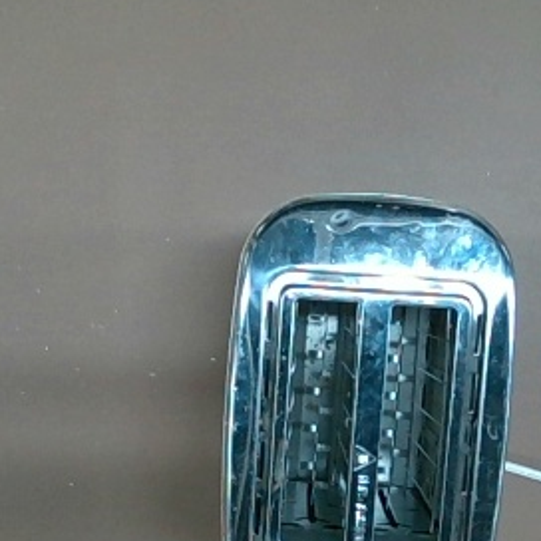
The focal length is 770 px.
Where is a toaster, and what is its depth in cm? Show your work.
Location: (372, 420)
Edge pixels: (225, 421), (508, 421)
Size in the image = 508 - 225 = 283 px
Real size ≈ 15.6 cm
Depth = focal length · real size / size in the image = 770 · 15.6 / 283 = 42.4 cm
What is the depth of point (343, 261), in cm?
40.8
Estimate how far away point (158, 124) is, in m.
0.587
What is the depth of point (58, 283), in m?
0.597
